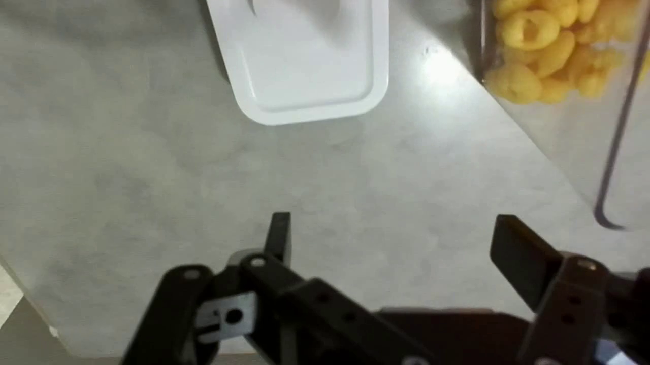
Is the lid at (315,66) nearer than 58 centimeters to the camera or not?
Yes

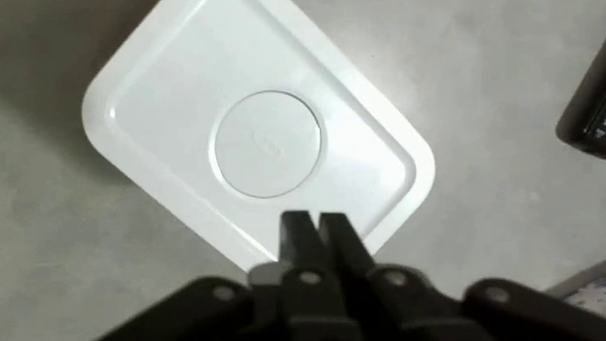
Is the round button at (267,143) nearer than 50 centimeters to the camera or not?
Yes

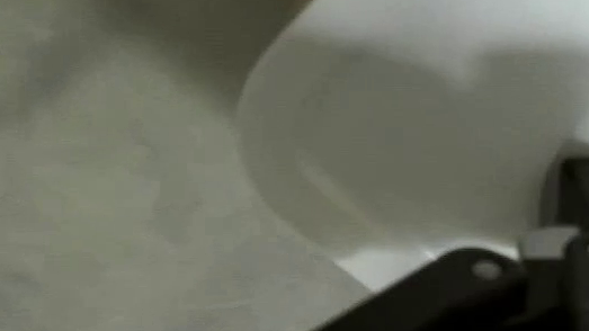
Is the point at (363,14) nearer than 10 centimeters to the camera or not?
No

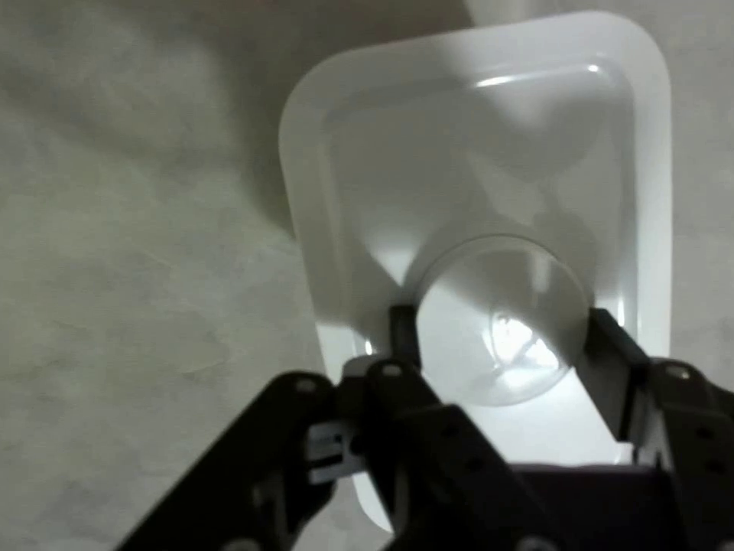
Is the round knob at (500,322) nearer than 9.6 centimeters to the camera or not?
No

